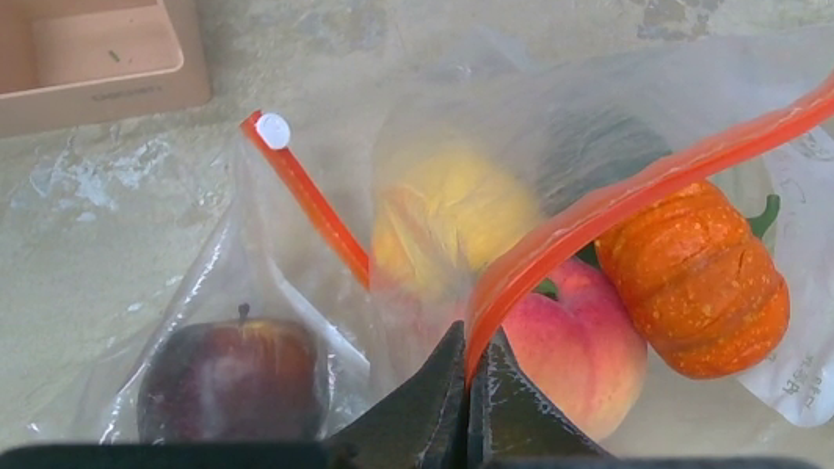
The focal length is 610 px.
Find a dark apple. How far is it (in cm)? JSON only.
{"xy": [228, 380], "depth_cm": 23.3}
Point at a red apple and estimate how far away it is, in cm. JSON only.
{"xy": [576, 342], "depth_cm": 21.0}
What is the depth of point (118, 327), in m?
0.301
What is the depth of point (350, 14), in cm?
35.1
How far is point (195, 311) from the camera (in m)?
0.306
